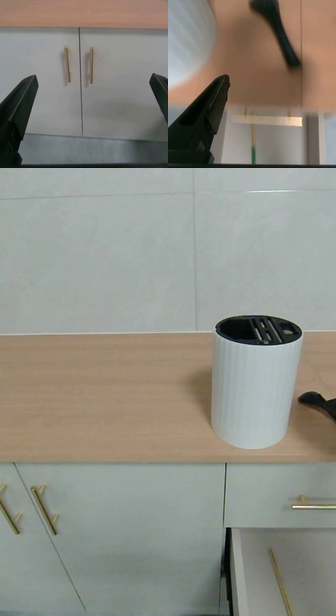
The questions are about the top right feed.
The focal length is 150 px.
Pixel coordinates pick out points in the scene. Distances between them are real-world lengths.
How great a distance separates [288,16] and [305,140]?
0.484 m

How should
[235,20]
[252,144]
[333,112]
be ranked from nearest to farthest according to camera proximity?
[333,112] → [235,20] → [252,144]

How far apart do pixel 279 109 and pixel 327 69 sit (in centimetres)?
10.4

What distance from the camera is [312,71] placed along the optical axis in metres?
0.236

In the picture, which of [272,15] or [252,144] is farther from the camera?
[252,144]

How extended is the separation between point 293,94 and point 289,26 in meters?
0.129

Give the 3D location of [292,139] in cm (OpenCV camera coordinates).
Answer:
(16.1, 22.0, 58.5)

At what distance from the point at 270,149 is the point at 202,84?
44.7cm

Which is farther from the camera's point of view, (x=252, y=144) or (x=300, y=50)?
(x=252, y=144)

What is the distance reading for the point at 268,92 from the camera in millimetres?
232

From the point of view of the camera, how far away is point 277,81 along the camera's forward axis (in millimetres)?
236

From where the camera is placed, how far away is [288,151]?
57.5 centimetres

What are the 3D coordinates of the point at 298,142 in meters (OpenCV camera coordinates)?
(0.183, 0.229, 0.580)

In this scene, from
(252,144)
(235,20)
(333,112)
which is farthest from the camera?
(252,144)

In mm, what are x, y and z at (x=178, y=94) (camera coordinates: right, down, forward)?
(-105, 16, 241)

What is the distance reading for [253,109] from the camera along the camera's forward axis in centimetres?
22.5

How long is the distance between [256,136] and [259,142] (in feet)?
0.073

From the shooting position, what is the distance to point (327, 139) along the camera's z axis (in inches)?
35.60

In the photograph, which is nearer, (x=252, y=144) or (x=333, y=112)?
(x=333, y=112)

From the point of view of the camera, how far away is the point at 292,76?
0.237m

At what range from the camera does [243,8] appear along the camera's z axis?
0.957 ft

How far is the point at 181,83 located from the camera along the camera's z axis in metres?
0.249

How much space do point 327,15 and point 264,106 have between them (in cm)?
21.3
